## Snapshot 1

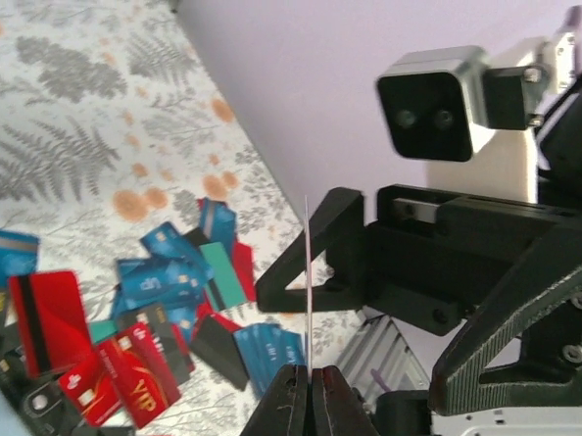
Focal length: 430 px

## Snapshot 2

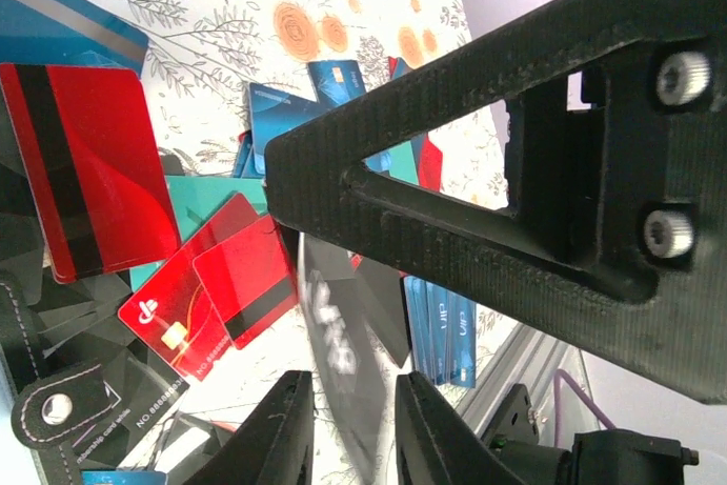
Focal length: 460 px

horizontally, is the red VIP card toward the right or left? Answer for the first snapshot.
left
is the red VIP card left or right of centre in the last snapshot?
left
